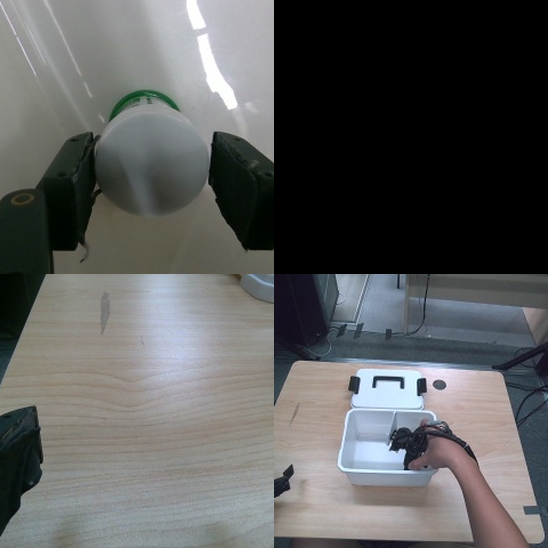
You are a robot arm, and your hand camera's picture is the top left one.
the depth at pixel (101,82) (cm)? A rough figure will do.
Its depth is about 14 cm.

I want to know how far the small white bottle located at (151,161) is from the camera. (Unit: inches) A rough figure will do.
Maybe 3 in.

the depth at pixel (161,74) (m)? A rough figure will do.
The depth is 0.14 m.

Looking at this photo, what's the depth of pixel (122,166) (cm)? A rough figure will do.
It's 8 cm away.

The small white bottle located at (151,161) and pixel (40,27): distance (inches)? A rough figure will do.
It comes to 4 in.

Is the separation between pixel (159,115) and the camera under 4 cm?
no

